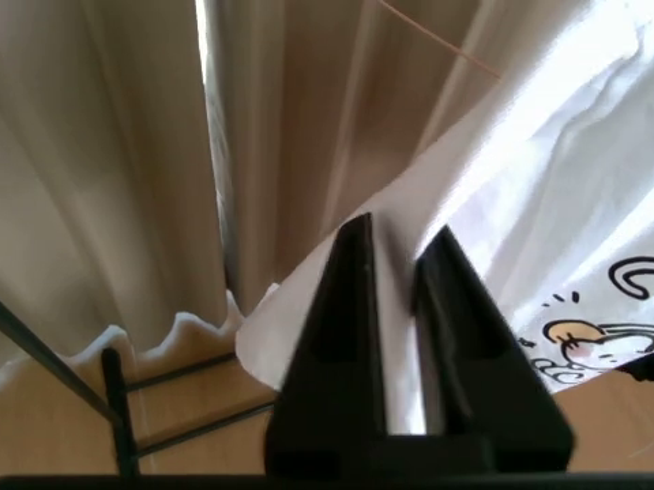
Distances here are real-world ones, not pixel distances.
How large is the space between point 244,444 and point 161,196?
67.6cm

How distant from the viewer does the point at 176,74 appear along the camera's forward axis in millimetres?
608

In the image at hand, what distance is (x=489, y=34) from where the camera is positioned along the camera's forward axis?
695 millimetres

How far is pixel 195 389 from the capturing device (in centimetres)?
118.9

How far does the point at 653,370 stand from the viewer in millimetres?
1026

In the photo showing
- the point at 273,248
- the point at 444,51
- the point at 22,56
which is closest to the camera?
the point at 22,56

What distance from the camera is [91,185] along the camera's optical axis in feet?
2.349

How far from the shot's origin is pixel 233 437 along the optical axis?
3.720 ft

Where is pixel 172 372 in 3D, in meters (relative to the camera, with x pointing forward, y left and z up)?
(1.201, 0.407, -0.337)

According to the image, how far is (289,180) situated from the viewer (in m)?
0.895

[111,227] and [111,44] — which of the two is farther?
[111,227]

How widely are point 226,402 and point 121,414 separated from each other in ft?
0.820

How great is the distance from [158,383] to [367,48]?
976 millimetres

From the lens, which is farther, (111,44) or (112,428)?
(112,428)

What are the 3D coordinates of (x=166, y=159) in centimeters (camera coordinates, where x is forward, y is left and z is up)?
(73.4, 25.7, 13.8)

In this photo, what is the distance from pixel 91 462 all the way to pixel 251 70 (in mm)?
994

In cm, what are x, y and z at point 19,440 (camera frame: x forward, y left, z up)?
(109.7, 72.9, -46.6)

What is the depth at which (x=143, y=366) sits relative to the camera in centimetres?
120.0

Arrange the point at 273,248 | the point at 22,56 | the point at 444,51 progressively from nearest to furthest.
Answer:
the point at 22,56, the point at 444,51, the point at 273,248

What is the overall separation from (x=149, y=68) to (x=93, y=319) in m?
0.717

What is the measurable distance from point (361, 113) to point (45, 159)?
48.9 cm

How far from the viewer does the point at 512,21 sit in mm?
668

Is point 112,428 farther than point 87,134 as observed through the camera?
Yes
